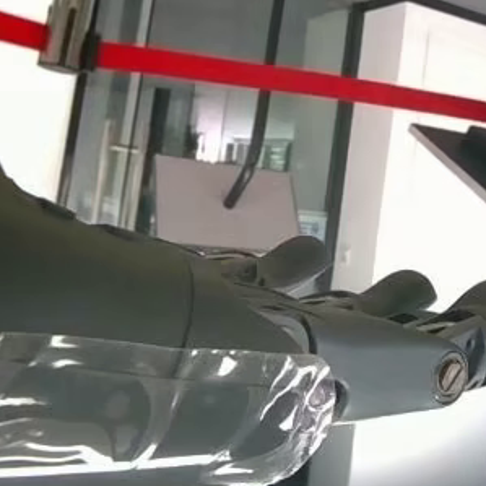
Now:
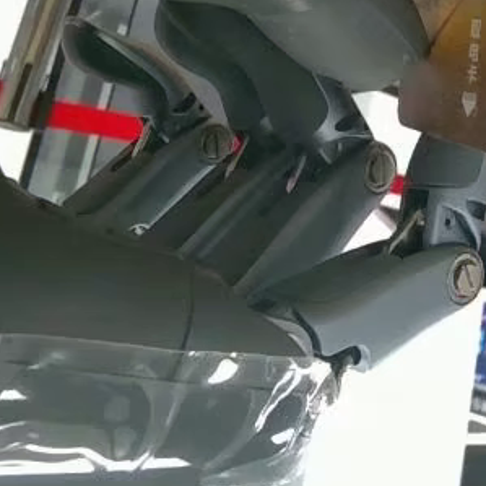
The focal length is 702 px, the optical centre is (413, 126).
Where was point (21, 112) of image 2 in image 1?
[71, 56]
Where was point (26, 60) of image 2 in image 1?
[71, 4]
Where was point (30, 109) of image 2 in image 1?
[79, 52]
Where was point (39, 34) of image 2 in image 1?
out of view
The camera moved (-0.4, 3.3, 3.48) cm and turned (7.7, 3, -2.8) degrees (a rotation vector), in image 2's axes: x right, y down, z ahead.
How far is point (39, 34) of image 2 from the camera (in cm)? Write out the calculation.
Same point in image 1: out of view, so can't triangulate
Estimated depth ~ 111.1 cm
